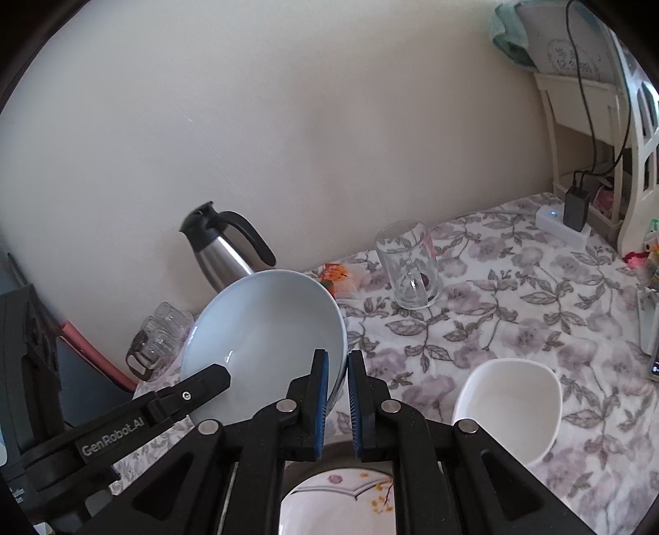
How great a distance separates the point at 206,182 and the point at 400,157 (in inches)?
16.21

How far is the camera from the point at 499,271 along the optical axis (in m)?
0.342

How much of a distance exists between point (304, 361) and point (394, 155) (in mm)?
438

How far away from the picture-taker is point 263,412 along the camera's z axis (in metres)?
0.073

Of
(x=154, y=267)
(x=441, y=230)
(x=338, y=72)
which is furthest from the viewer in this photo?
(x=154, y=267)

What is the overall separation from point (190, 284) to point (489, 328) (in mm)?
730

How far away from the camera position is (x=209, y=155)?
0.430 m

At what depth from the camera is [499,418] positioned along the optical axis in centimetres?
20.9

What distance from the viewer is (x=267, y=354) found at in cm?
16.2

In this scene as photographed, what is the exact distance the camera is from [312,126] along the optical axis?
15.86 inches

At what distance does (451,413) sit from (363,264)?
331 millimetres

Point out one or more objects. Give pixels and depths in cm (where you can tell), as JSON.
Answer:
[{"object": "glass mug", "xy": [408, 268]}, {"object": "white squarish bowl", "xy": [507, 403], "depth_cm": 21.5}]

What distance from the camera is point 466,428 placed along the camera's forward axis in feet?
0.202

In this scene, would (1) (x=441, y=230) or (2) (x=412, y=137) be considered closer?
(2) (x=412, y=137)

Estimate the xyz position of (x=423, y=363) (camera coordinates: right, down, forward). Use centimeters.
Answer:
(11.8, 9.6, 30.9)

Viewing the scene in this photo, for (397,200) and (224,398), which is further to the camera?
(397,200)

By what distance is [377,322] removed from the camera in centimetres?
38.7

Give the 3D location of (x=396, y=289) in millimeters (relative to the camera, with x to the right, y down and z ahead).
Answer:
(93, -1, 372)
